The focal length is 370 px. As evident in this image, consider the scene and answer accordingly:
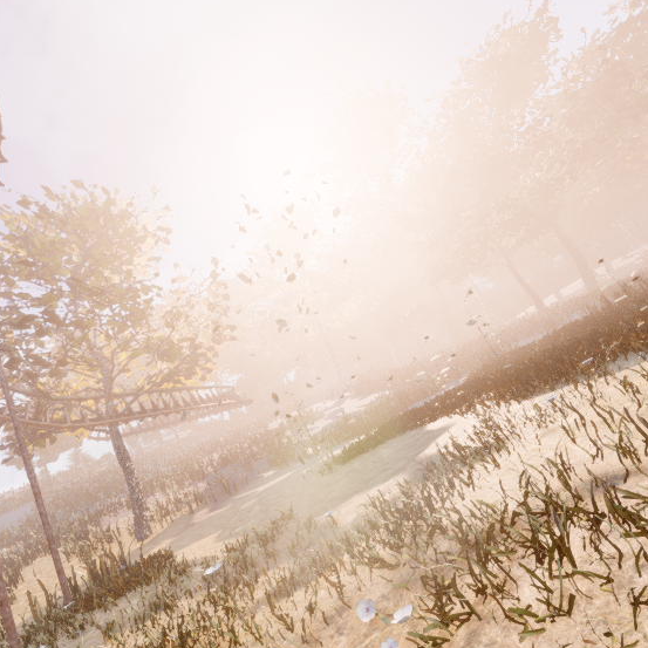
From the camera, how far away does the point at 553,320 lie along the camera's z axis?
34.0 meters

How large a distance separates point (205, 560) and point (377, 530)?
4.68 meters

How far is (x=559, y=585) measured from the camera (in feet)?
8.97

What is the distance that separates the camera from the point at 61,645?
22.6 ft

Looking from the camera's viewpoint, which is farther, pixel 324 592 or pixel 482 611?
pixel 324 592

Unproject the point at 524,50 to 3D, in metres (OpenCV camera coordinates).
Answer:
(24.66, -33.64, 48.77)

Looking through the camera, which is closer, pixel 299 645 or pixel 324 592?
pixel 299 645

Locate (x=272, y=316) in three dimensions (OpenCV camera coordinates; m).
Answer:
(-7.10, -0.92, 51.02)

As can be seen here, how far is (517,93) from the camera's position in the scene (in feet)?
164

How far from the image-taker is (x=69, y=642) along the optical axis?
22.5 feet

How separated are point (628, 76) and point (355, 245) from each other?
1393 inches

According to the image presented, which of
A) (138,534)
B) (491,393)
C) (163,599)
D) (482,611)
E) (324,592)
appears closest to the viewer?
(482,611)

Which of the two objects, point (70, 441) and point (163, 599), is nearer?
point (163, 599)

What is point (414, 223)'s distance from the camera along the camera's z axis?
47.6 metres

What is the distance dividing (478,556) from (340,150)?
62143mm

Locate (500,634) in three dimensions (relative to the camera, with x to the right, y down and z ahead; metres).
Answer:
(1.32, 2.32, 2.72)

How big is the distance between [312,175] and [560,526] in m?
61.6

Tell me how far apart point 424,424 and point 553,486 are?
804cm

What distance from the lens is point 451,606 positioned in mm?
3394

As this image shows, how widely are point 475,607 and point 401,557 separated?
122 cm

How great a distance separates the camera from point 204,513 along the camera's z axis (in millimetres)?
18914

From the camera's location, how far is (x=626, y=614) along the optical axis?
2.33 metres

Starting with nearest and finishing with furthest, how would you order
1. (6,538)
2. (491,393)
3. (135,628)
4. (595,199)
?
(135,628) → (491,393) → (6,538) → (595,199)
